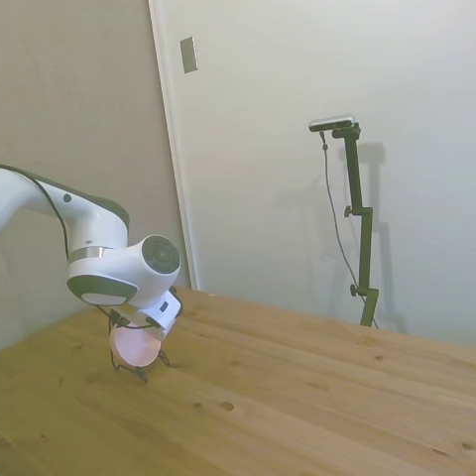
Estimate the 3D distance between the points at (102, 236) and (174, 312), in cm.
21.4
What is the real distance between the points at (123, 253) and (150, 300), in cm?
11.9
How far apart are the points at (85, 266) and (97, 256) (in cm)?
2.3
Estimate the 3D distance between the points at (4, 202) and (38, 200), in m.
0.089
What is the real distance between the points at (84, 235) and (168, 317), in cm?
22.4
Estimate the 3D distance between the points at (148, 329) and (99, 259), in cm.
24.3
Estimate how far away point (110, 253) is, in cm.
61.1
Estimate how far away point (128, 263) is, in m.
0.604
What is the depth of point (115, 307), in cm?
79.3
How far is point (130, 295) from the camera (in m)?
0.626
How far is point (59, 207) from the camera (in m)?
0.611
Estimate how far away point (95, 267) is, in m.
0.598
